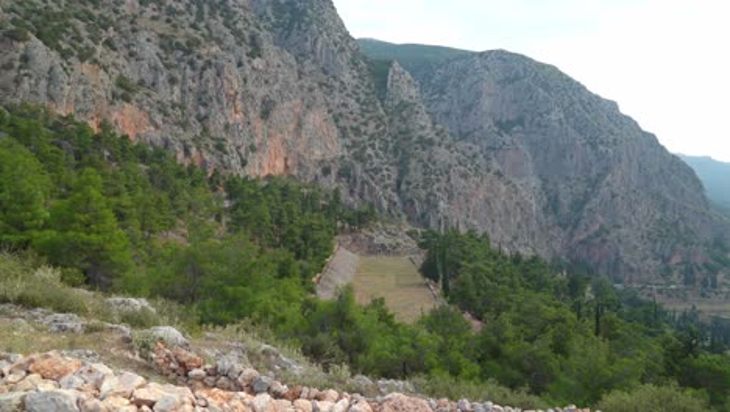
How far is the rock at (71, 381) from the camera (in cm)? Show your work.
Opposite edges: (59, 381), (84, 382)
True size ≈ 33.0 cm
Apparent size = √((84 - 59)² + (382 - 381)²) = 25 px
Focal length ≈ 560 px
Distance = focal length × true size / apparent size = 560 × 33.0 / 25 = 739.2 cm
